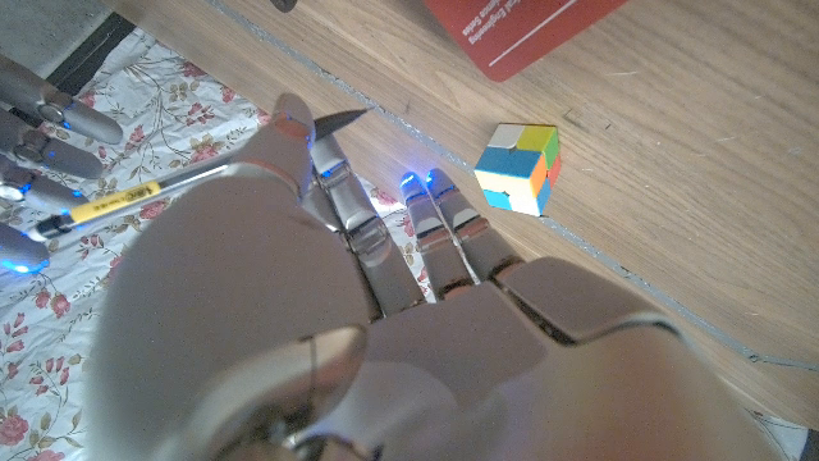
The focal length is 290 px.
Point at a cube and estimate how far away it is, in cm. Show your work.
Position in the image: (518, 164)
Opposite edges: (481, 157), (557, 174)
Span in the image = √((557 - 481)² + (174 - 157)²) = 78 px
Physical span ≈ 6.5 cm
Distance from the camera = focal length × physical span / span in the image = 290 × 6.5 / 78 = 24.2 cm
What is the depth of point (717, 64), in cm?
14.1
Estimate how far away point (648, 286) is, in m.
0.336
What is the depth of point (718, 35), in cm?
13.2
